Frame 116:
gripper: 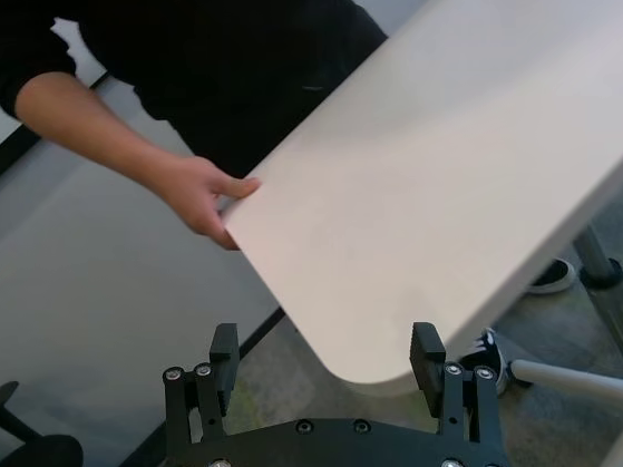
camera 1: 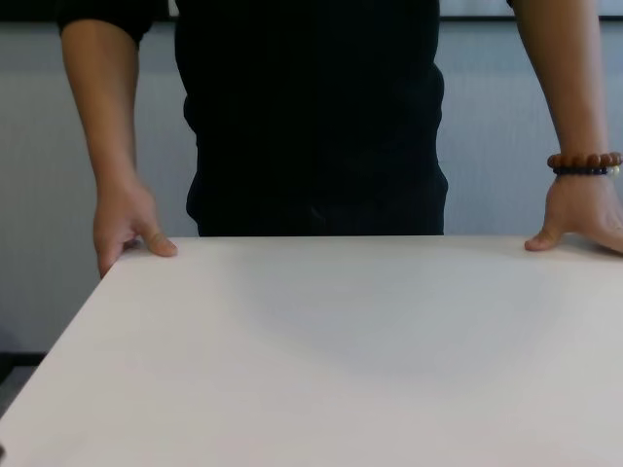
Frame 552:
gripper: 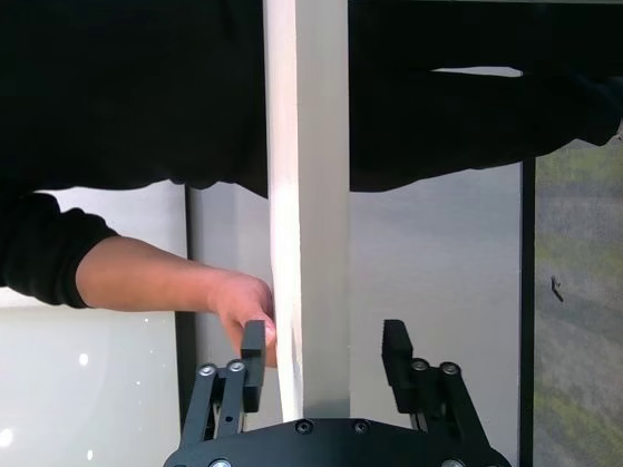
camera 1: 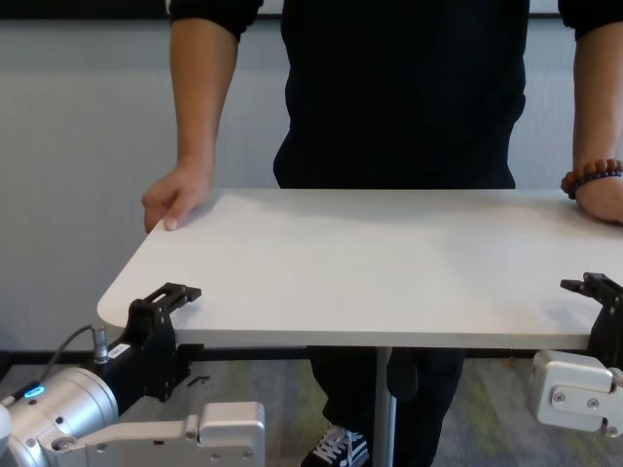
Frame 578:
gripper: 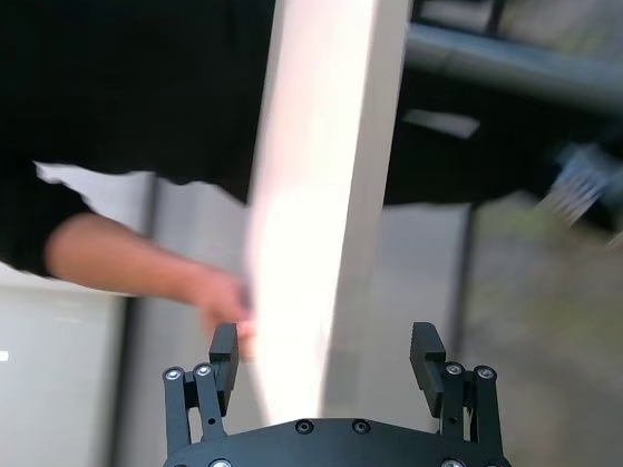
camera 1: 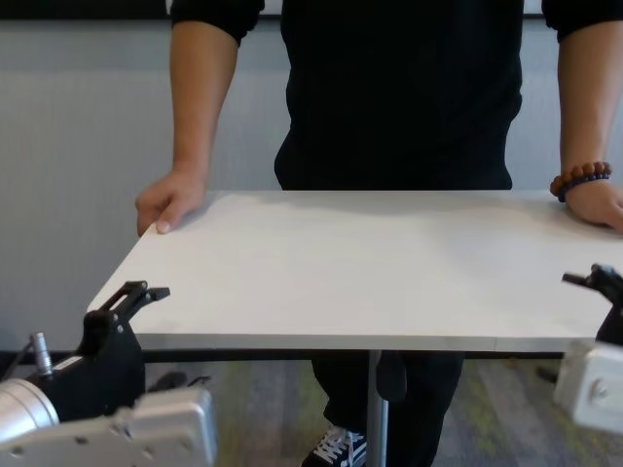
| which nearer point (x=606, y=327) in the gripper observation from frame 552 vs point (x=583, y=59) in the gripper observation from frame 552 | Point (x=583, y=59) in the gripper observation from frame 552. |
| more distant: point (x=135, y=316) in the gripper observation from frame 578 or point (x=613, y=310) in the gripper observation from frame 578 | Point (x=135, y=316) in the gripper observation from frame 578. |
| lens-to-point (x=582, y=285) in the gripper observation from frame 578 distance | 39.6 in. |
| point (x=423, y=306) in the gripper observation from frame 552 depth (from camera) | 51.0 in. |
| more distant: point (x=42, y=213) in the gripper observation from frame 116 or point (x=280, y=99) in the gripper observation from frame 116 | Point (x=42, y=213) in the gripper observation from frame 116. |
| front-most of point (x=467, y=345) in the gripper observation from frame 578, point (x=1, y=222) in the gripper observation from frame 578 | Point (x=1, y=222) in the gripper observation from frame 578. |
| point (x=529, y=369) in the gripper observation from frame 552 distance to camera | 52.9 in. |
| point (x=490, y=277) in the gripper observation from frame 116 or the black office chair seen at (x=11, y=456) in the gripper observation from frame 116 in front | Point (x=490, y=277) in the gripper observation from frame 116. |
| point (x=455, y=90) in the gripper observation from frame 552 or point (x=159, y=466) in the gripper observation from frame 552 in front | Point (x=455, y=90) in the gripper observation from frame 552. |
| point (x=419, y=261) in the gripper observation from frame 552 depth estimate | 50.6 in. |
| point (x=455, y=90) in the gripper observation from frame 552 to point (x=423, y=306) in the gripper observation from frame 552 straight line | 31.9 in. |
